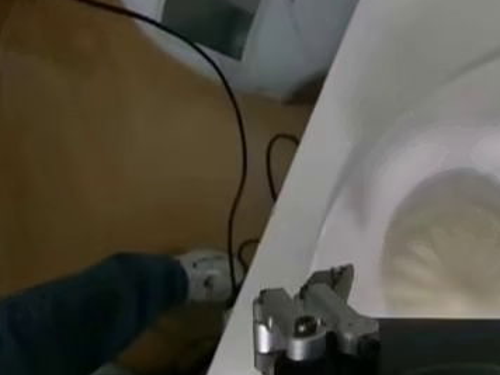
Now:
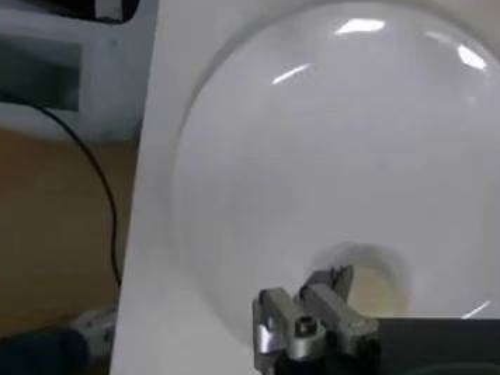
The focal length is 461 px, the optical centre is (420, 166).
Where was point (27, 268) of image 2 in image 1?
[160, 192]
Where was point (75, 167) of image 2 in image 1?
[223, 110]
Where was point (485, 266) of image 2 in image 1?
out of view
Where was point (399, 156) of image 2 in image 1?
out of view
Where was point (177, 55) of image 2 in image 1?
[370, 60]
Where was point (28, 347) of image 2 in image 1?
[140, 271]
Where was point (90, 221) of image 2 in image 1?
[222, 165]
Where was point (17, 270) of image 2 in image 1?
[152, 190]
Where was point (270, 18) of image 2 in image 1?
out of view
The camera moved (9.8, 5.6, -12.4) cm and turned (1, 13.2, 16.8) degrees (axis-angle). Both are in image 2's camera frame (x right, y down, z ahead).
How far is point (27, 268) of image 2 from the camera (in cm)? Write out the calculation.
In image 1: (160, 192)
Lens distortion: too large to triangulate
Depth by eye ≈ 103.7 cm
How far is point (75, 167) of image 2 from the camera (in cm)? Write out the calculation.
In image 1: (223, 110)
Lens distortion: too large to triangulate
Depth by eye ≈ 104.5 cm
